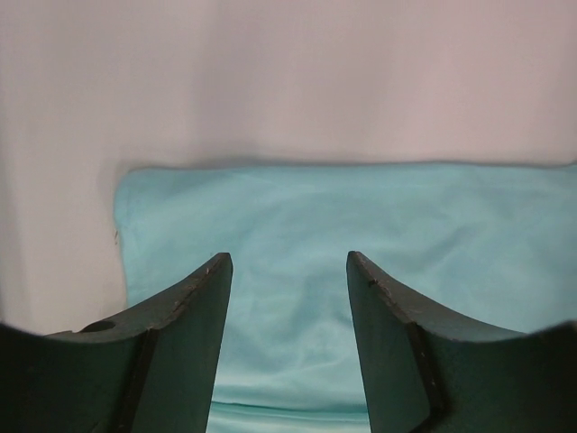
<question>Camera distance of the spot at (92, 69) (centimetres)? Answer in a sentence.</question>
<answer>The spot at (92, 69) lies at roughly 24.4 cm from the camera.</answer>
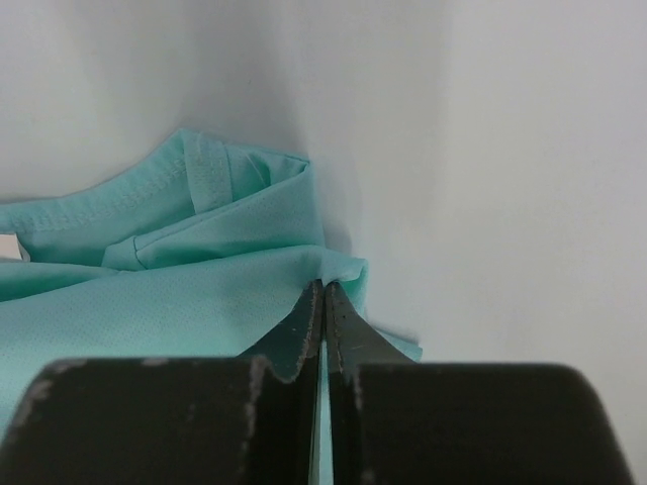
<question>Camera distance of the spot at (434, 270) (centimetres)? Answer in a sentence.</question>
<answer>The spot at (434, 270) lies at roughly 18.0 cm from the camera.</answer>
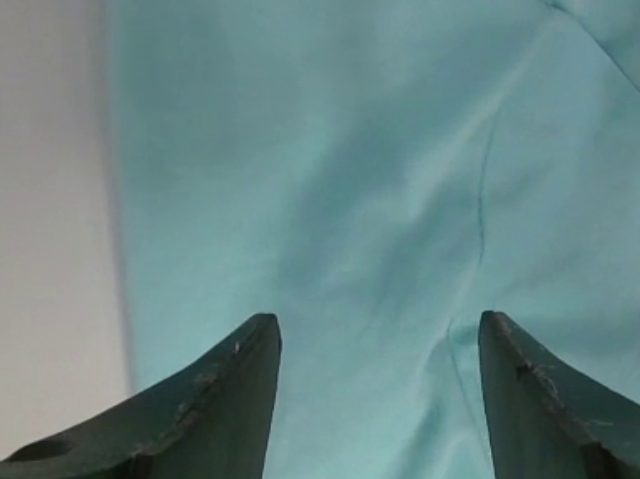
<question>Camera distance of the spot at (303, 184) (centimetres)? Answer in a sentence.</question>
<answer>The spot at (303, 184) lies at roughly 20.0 cm from the camera.</answer>
